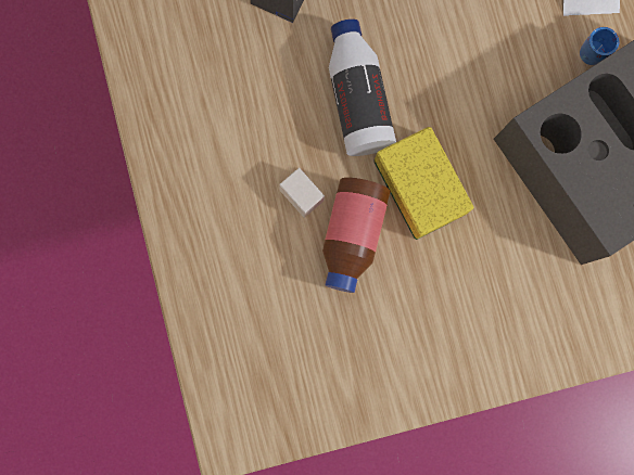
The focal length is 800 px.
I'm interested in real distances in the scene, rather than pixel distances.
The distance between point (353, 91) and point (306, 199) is 11.5 cm.
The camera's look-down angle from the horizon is 81°.
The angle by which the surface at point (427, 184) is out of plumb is 90°.
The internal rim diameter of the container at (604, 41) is 2.5 cm.
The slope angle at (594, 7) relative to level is 23°.
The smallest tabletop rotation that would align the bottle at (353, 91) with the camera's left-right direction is 78°.
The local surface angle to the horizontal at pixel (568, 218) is 90°.
